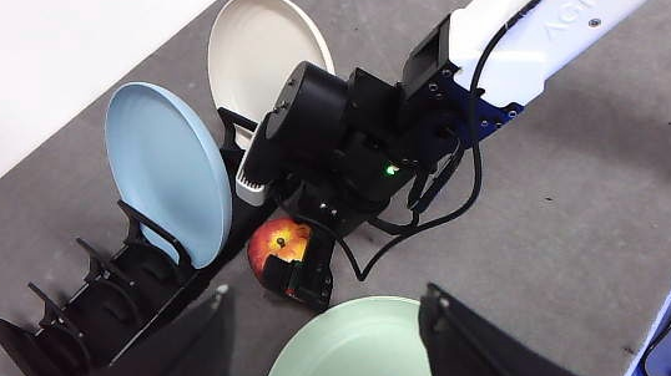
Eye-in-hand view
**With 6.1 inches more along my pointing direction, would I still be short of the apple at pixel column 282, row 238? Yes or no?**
Yes.

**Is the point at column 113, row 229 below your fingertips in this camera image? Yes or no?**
No.

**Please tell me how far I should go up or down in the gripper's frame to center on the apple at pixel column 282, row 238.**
Shift 6.4 inches down.

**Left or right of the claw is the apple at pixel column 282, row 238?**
Left, I think.

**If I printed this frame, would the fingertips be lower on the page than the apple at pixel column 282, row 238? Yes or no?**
Yes.

